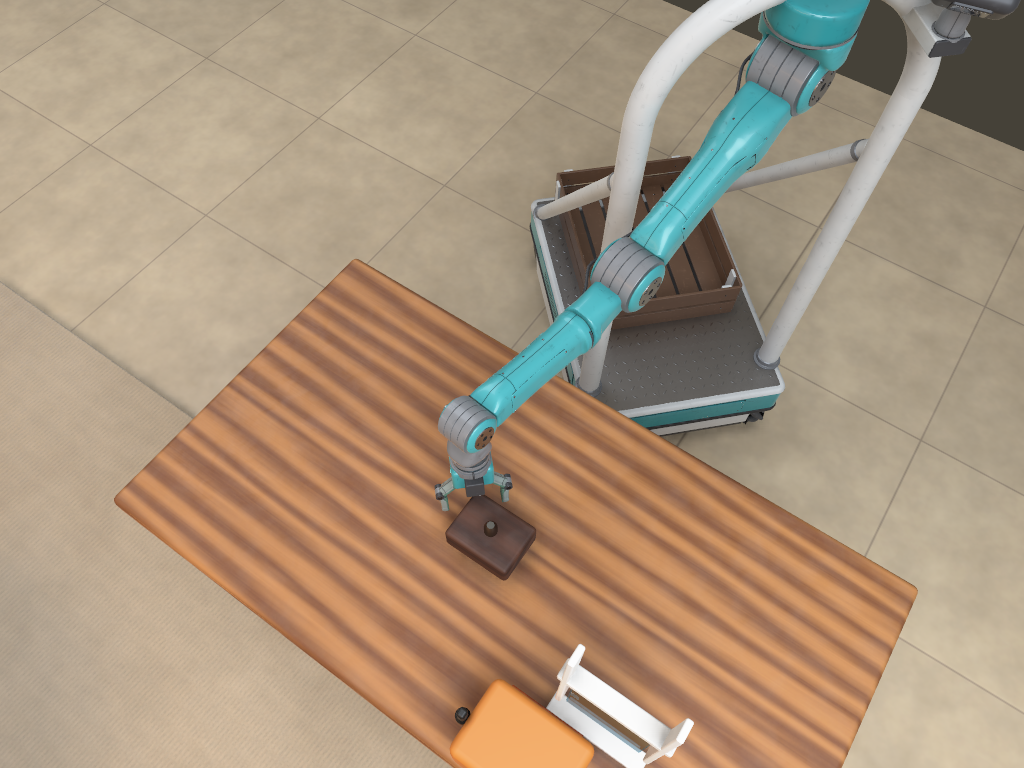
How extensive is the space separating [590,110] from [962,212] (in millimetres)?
1407

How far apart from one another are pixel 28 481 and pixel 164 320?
63.0 centimetres

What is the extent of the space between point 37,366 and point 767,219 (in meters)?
2.47

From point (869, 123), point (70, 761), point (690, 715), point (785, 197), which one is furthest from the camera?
point (869, 123)

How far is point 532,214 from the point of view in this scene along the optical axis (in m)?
2.59

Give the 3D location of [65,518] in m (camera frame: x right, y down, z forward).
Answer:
(-1.251, 0.377, 2.267)

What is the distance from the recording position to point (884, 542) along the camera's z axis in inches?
89.84

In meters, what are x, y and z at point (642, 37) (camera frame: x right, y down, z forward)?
(0.543, -1.441, 3.365)

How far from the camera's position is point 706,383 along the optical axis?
88.84 inches

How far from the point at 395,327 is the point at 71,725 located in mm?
1318

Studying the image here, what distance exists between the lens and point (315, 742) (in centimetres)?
198.7

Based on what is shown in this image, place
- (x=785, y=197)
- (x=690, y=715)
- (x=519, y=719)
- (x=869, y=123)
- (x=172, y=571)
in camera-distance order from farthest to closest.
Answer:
1. (x=869, y=123)
2. (x=785, y=197)
3. (x=172, y=571)
4. (x=690, y=715)
5. (x=519, y=719)

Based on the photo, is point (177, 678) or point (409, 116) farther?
point (409, 116)

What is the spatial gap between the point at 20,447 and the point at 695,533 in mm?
1994

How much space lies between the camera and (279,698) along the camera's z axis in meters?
2.04

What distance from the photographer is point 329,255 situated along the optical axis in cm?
277.0

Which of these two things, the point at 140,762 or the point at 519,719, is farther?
the point at 140,762

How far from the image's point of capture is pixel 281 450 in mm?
1545

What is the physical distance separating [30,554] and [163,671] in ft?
1.73

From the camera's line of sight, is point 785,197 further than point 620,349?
Yes

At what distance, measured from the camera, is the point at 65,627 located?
211.7 cm

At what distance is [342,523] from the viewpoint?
58.00 inches

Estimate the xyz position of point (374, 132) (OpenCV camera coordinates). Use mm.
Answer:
(-522, -954, 3068)
